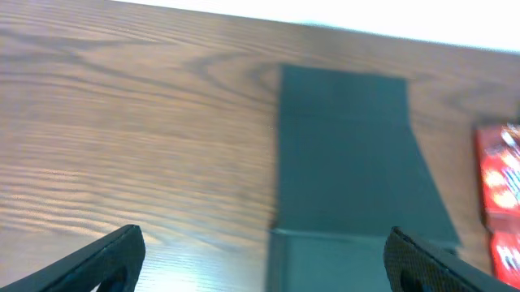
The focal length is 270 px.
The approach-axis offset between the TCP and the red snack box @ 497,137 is twenty-six centimetres.
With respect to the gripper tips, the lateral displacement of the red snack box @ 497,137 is thirty-two centimetres to the right.
